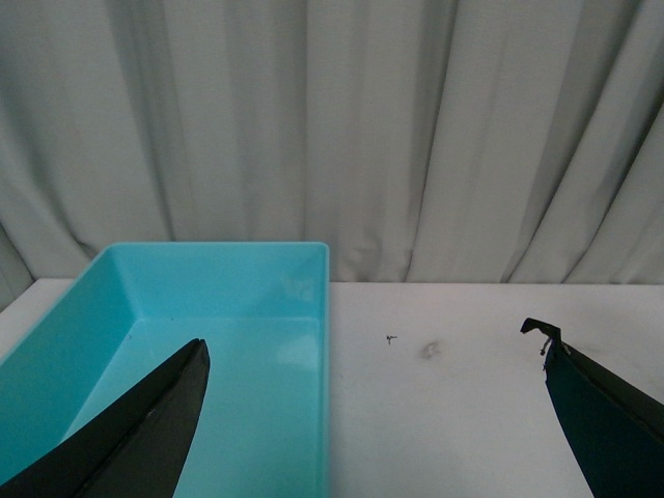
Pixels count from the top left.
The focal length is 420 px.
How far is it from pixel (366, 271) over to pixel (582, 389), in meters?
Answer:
About 0.470 meters.
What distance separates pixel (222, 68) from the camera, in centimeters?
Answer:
About 39.6 centimeters.
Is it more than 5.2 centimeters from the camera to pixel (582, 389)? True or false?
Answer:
True.
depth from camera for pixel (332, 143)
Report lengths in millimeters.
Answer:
About 437 millimeters.
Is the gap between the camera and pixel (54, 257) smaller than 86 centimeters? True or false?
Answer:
True.
